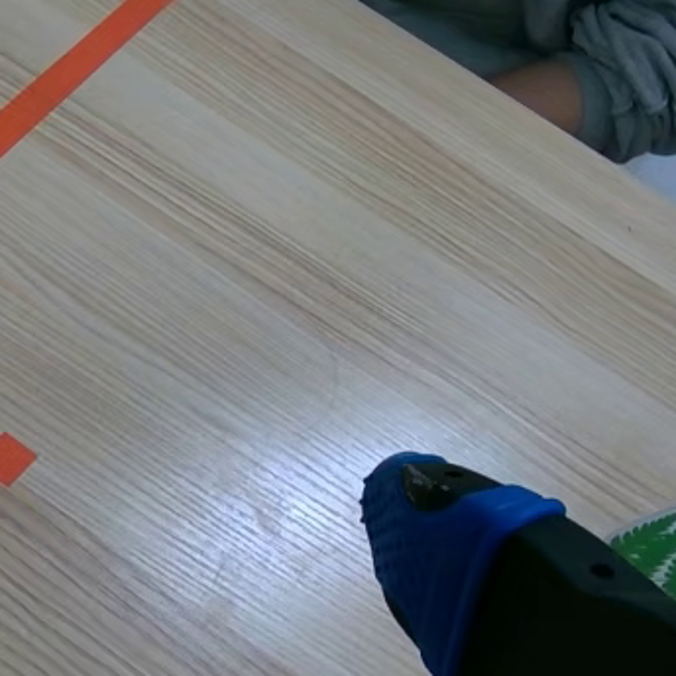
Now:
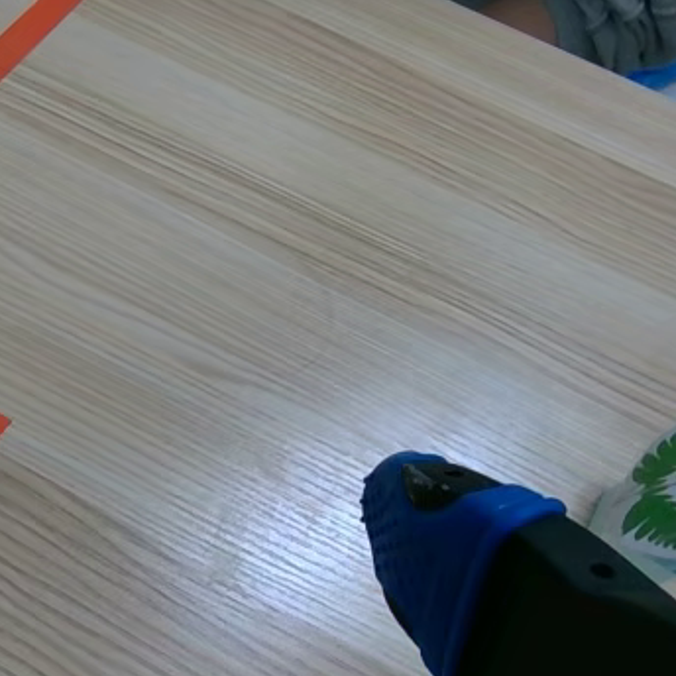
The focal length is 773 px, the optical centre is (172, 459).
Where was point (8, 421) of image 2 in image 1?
[35, 456]
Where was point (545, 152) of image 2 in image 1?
[547, 238]
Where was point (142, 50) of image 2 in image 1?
[185, 96]
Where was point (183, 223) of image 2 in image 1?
[209, 276]
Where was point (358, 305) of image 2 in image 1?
[362, 373]
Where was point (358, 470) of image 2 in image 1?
[347, 531]
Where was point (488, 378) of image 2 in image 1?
[470, 453]
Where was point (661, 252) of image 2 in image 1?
[638, 347]
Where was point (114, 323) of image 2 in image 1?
[138, 369]
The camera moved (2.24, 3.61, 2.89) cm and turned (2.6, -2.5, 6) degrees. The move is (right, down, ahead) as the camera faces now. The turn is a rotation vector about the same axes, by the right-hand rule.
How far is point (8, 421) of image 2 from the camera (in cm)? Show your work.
Same point in image 1: (35, 456)
Lens distortion: small
With the camera's turn undone = (35, 456) rotated by (-2.6, 2.5, -6) degrees = (72, 503)
Disparity in y = 503 − 421 = 82 px
Pixels from centre = 503 − 459 = 44 px
Depth = (focal length × move down − pixels from centre × move ahead) / disparity = (773 × 3.61 − 44 × 2.89) / 82 = (2790.53 − 127.16) / 82 = 2663.37 / 82 = 32.5 cm
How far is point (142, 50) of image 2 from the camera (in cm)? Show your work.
Same point in image 1: (185, 96)
Lens distortion: small
With the camera's turn undone = (185, 96) rotated by (-2.6, 2.5, -6) degrees = (183, 137)
Disparity in y = 137 − 50 = 87 px
Pixels from centre = 137 − 459 = -322 px
Depth = (focal length × move down − pixels from centre × move ahead) / disparity = (773 × 3.61 − (-322) × 2.89) / 87 = (2790.53 − (-930.58)) / 87 = 3721.11 / 87 = 42.8 cm
